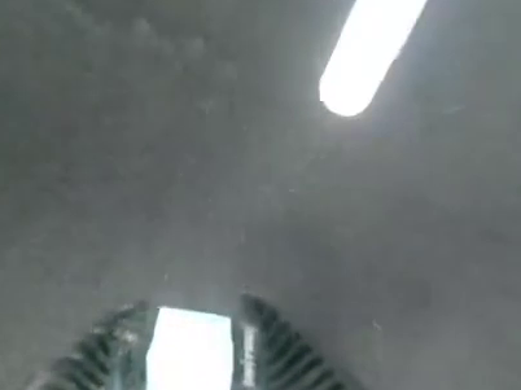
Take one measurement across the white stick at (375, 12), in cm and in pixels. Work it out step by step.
Real size ≈ 1.5 cm
Edge pixels: (355, 1), (411, 31)
Apparent size = √((411 − 355)² + (31 − 1)²) = 64 px
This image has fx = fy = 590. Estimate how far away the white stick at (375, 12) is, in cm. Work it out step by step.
Depth = focal length × real size / apparent size = 590 × 1.5 / 64 = 13.8 cm
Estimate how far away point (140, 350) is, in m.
0.122
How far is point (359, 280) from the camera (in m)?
0.165
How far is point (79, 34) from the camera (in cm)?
13.8
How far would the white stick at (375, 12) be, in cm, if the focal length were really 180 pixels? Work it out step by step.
Depth = focal length × real size / apparent size = 180 × 1.5 / 64 = 4.2 cm
